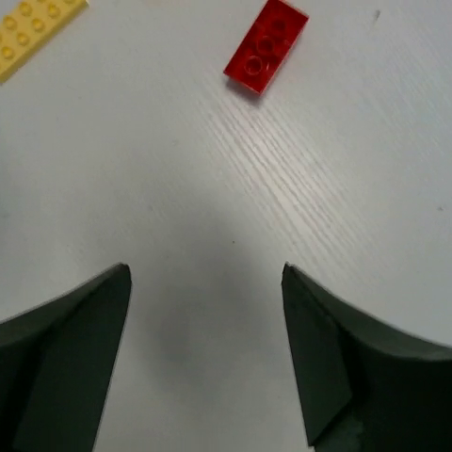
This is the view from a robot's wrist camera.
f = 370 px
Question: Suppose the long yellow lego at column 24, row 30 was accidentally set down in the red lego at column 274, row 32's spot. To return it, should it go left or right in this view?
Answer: left

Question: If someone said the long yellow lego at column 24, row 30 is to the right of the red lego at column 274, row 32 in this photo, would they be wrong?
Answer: yes

